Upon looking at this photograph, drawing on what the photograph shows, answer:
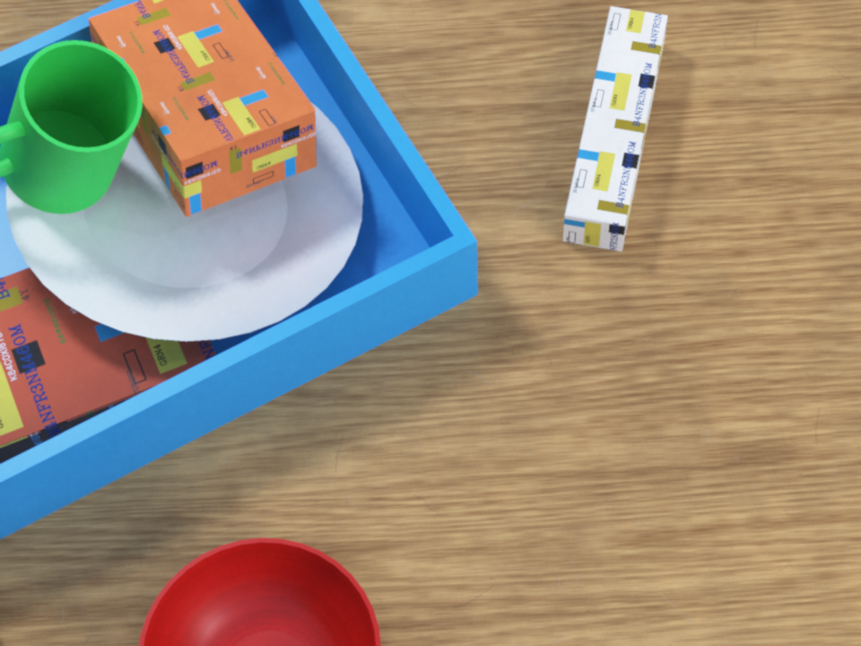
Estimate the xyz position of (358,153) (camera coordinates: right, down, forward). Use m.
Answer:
(-0.052, -0.122, 1.373)

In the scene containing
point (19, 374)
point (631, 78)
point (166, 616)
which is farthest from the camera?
point (631, 78)

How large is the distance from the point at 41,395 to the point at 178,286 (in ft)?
0.383

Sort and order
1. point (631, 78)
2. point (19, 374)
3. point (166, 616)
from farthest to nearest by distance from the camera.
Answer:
point (631, 78) → point (19, 374) → point (166, 616)

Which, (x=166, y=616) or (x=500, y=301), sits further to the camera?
(x=500, y=301)

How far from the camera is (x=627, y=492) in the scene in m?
1.252

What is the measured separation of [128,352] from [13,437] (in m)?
0.095

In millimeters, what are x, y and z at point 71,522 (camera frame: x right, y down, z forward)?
(-236, 131, 1253)

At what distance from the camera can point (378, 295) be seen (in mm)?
1246

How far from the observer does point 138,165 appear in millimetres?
1344

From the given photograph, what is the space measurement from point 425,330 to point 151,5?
297mm

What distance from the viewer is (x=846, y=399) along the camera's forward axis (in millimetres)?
1277

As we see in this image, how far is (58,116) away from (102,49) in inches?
3.97

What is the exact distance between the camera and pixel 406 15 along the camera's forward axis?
1.432 m

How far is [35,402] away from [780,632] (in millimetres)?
507

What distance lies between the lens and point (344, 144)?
4.456 feet

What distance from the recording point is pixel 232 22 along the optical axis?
1323mm

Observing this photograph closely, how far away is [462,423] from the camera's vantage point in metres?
1.277

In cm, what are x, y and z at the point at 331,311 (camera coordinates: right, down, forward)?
(-6.4, -0.7, 123.4)

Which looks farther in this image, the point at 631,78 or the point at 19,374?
the point at 631,78

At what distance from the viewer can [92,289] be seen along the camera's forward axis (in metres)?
1.271

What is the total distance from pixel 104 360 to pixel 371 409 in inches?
7.16
